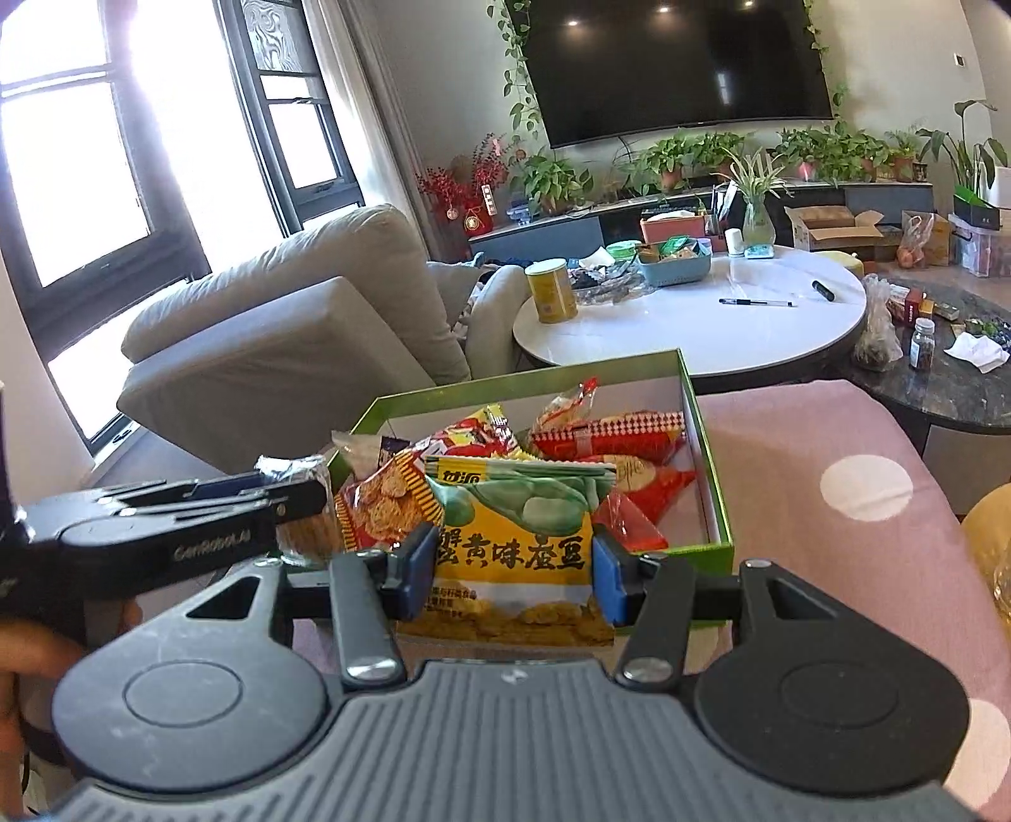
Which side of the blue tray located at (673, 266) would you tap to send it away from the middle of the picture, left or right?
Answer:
Left
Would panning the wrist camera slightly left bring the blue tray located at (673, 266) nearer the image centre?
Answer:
No
